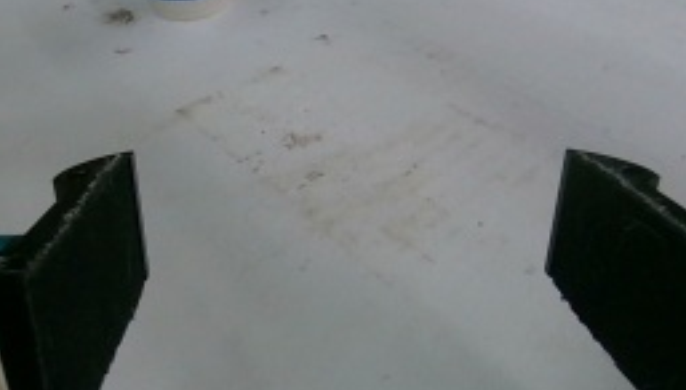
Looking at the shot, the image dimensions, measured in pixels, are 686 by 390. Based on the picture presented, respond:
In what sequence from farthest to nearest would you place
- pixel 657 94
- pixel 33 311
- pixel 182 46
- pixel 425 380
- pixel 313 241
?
1. pixel 182 46
2. pixel 657 94
3. pixel 313 241
4. pixel 425 380
5. pixel 33 311

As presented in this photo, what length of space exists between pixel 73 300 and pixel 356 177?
0.22m

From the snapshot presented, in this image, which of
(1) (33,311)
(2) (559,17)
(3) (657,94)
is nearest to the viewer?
(1) (33,311)

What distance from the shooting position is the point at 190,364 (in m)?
0.21

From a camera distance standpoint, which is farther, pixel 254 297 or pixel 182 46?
pixel 182 46

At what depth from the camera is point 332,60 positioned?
1.239 ft

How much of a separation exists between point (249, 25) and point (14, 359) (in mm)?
375

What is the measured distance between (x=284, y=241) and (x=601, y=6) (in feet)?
1.03

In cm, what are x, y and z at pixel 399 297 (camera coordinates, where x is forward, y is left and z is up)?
(23.6, -2.2, -4.2)

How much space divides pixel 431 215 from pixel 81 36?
0.29 m

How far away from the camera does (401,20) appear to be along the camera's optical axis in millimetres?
419

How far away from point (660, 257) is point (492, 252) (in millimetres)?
174

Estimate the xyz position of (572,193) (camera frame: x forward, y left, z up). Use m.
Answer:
(0.106, -0.041, 0.000)

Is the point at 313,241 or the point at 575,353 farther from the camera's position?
the point at 313,241

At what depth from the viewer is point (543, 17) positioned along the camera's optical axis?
0.42m

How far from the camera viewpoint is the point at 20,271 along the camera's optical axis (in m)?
0.07

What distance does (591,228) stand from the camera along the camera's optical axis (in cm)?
10.1

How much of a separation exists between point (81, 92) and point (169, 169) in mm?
105

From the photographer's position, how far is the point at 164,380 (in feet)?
0.68

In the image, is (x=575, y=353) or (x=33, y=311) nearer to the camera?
(x=33, y=311)

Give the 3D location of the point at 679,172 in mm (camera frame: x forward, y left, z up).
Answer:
(295, -164, 11)

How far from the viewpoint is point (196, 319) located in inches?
8.95

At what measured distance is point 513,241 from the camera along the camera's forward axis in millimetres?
260
